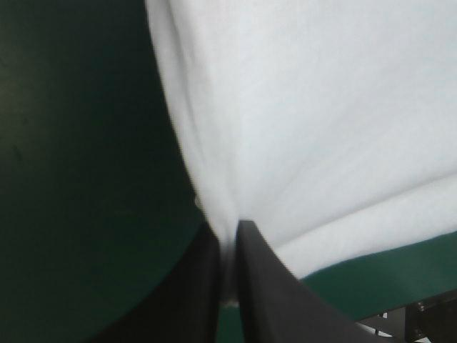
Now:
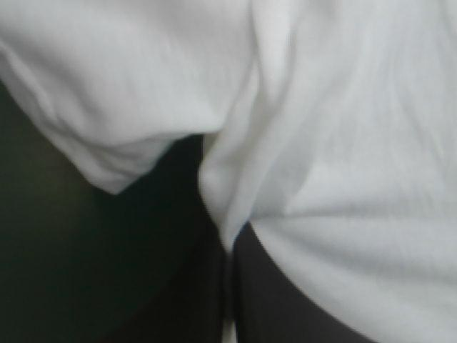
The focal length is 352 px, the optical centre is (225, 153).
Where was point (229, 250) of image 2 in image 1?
on the gripper
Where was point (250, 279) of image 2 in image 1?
on the gripper
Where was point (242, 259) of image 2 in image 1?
on the gripper
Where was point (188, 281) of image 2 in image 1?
on the gripper
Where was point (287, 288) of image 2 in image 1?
on the gripper
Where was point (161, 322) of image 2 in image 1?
on the gripper
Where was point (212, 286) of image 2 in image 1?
on the gripper
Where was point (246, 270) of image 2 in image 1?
on the gripper
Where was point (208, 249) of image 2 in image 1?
on the gripper
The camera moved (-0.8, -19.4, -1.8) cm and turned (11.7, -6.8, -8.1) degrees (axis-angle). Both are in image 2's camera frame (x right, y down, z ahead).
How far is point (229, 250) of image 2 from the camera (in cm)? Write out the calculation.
Same point in image 1: it moves with the camera, so can't triangulate
Depth ~ 10.0 cm
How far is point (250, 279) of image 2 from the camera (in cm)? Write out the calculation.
Same point in image 1: it moves with the camera, so can't triangulate
Depth ~ 8.2 cm
